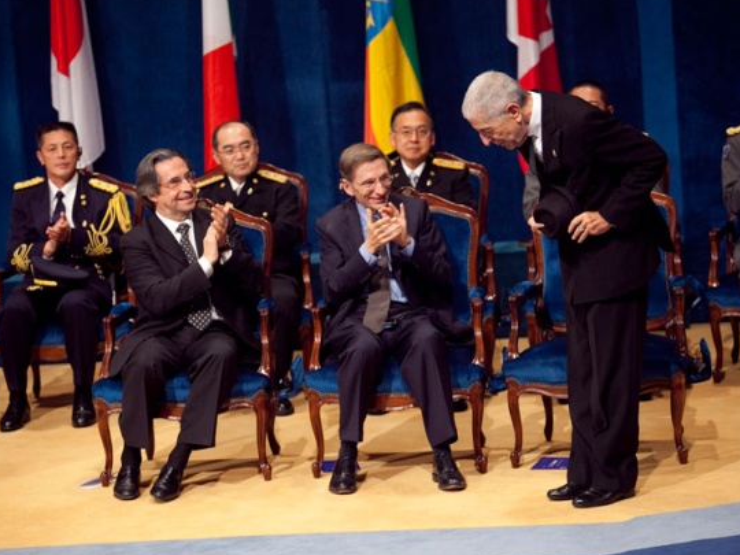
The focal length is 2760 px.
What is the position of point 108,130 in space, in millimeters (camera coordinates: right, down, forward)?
(-1601, -899, 16911)

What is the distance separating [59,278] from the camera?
532 inches

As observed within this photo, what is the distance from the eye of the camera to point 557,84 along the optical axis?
15.9 metres

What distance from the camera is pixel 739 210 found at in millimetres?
13310

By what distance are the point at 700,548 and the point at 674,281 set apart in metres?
3.17

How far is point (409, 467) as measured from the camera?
1117 centimetres

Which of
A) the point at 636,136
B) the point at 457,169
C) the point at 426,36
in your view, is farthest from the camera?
the point at 426,36

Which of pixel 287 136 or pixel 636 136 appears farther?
pixel 287 136

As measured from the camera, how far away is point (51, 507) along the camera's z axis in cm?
1074

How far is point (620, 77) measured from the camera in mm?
16277

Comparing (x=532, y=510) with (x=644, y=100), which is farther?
(x=644, y=100)

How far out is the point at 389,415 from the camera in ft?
42.7

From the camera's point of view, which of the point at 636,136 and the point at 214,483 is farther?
the point at 214,483

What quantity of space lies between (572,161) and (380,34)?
263 inches

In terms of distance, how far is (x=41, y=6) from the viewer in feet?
54.9

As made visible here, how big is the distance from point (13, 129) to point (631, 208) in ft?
27.2

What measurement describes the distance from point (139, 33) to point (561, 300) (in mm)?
5545

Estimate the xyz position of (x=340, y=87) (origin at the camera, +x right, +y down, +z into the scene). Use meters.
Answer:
(-0.18, -1.15, 16.66)

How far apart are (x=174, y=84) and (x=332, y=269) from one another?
19.2ft

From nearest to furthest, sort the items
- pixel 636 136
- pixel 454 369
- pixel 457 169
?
pixel 636 136 → pixel 454 369 → pixel 457 169

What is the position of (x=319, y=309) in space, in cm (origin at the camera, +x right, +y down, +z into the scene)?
(-21, 13, 1143)

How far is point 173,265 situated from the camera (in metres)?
11.4

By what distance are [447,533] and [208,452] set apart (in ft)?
9.63
